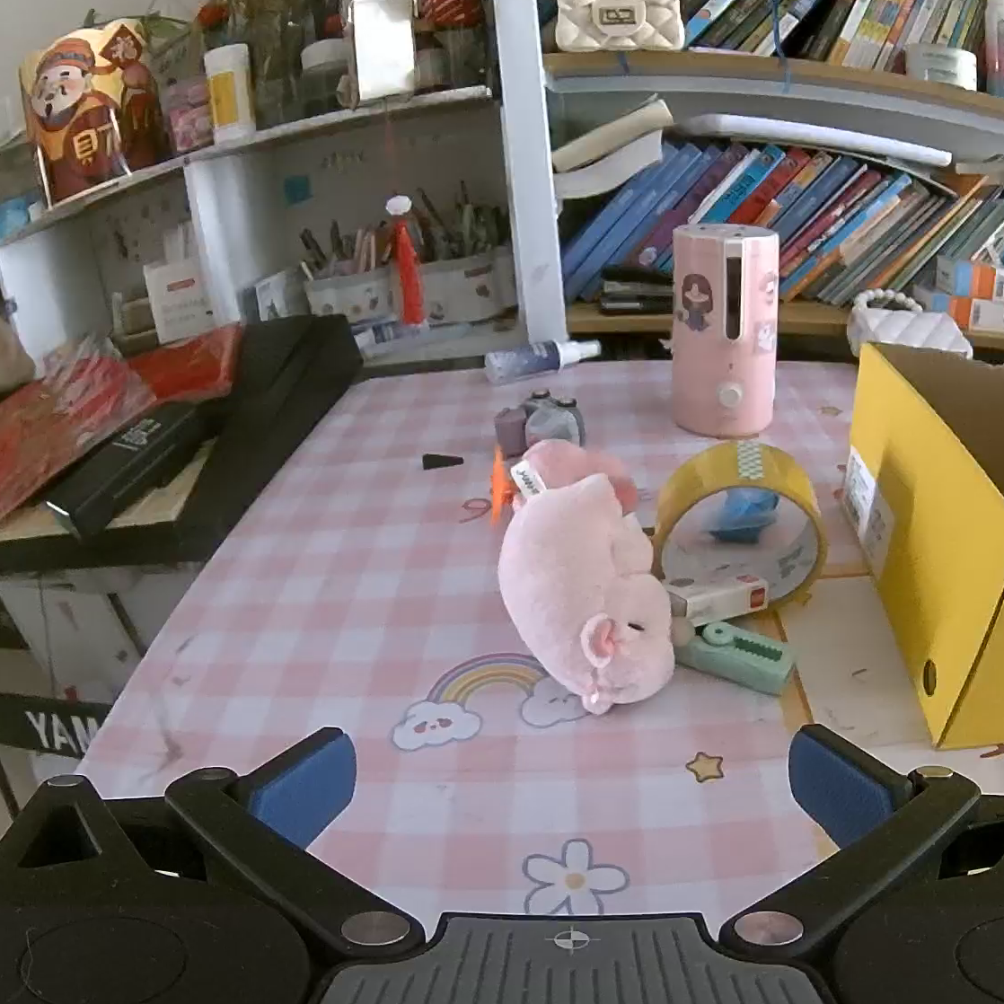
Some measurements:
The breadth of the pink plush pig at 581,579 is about 7.3 cm.
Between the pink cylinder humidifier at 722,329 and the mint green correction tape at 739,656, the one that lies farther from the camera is the pink cylinder humidifier.
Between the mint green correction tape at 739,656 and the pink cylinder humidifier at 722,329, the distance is 27.5 cm.
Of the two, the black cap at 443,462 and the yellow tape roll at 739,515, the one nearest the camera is the yellow tape roll.
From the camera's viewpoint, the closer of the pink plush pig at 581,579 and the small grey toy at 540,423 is the pink plush pig.
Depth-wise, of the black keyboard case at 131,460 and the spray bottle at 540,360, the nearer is the black keyboard case.
